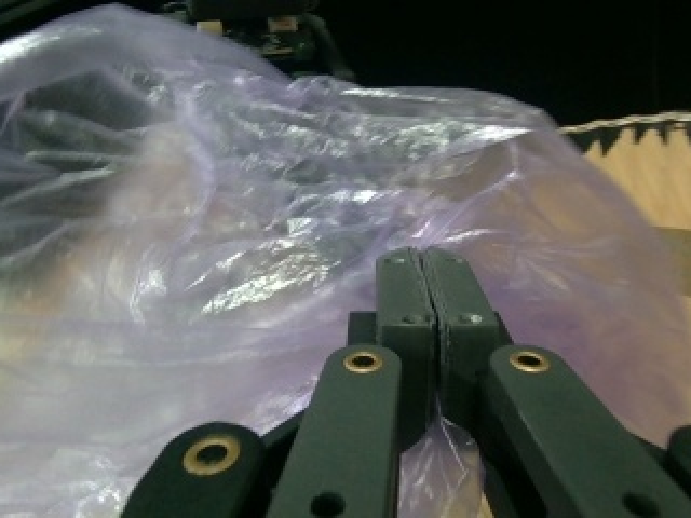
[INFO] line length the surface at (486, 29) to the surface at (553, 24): 0.187 m.
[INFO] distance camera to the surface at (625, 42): 1.207 m.
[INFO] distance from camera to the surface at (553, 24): 1.147 m.
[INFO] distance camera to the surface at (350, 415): 0.061 m.
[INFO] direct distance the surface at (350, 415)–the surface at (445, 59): 1.217 m.
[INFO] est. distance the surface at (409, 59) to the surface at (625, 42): 0.617 m.
